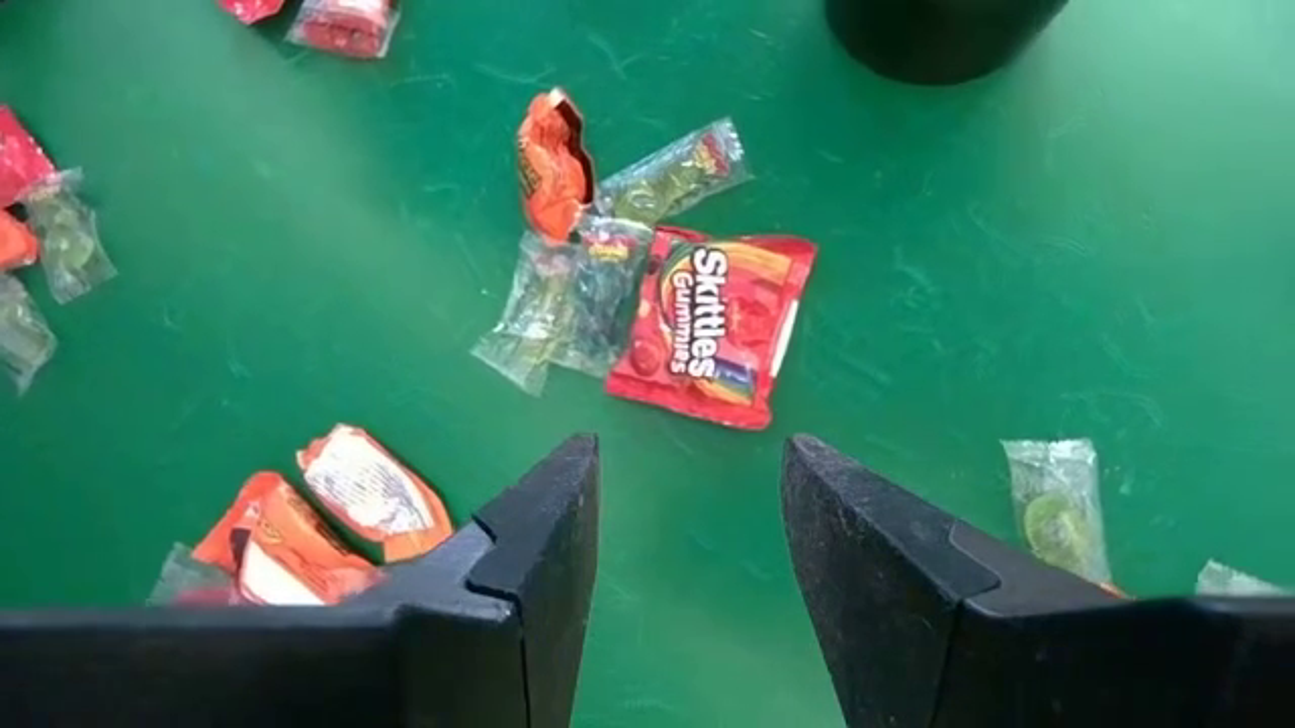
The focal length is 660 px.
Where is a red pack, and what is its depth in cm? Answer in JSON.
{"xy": [699, 365], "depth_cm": 29.1}
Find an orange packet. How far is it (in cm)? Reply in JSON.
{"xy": [555, 164], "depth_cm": 32.1}
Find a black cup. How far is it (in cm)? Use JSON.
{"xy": [927, 41], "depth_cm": 29.0}
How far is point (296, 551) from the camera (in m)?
0.30
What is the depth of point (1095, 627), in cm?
4.3
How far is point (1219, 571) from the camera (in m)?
0.26
